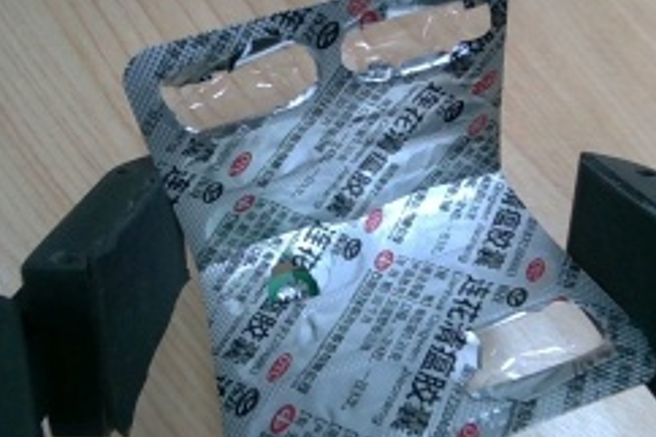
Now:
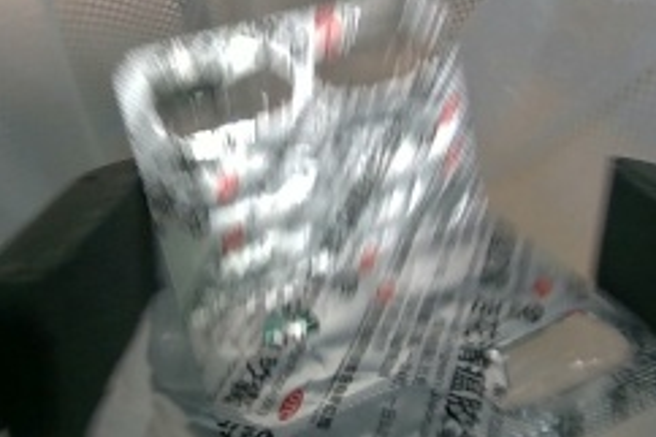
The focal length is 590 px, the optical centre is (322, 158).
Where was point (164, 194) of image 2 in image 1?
moved
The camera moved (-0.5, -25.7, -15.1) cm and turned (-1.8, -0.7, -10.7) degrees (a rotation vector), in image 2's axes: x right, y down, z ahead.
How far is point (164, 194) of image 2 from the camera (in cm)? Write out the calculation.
Match in image 1: it moved, so can't triangulate
Depth by eye ≈ 10.7 cm
